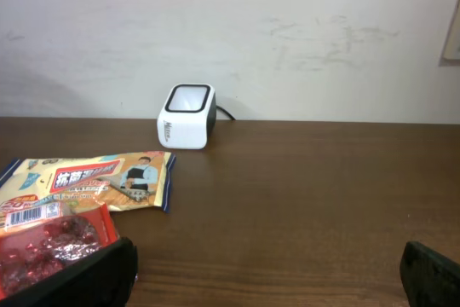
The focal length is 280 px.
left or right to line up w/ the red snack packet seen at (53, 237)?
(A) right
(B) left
(B) left
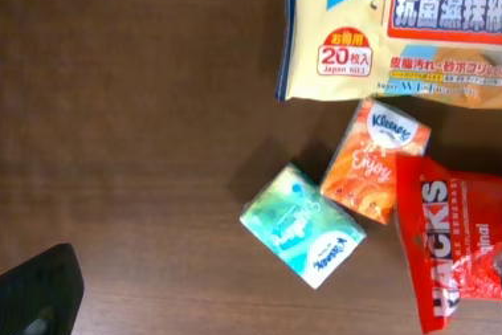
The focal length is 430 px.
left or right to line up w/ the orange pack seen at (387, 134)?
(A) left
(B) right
(B) right
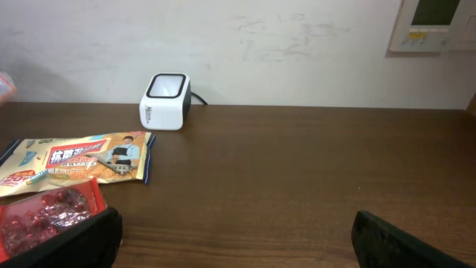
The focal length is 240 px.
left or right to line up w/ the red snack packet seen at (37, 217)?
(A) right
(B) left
(B) left
